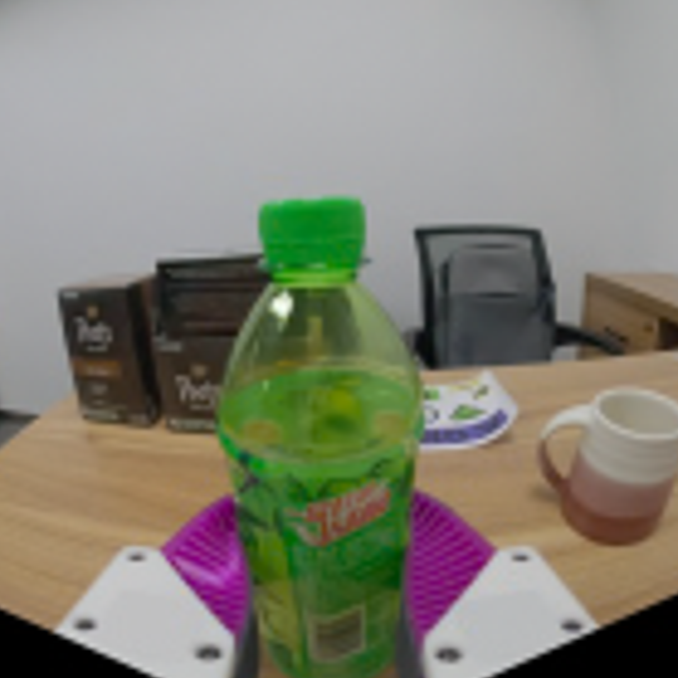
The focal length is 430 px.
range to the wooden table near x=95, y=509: 0.27 meters
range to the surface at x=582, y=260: 1.60 meters
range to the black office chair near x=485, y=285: 1.11 meters
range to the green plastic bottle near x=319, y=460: 0.09 meters
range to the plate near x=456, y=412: 0.41 meters
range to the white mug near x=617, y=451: 0.20 meters
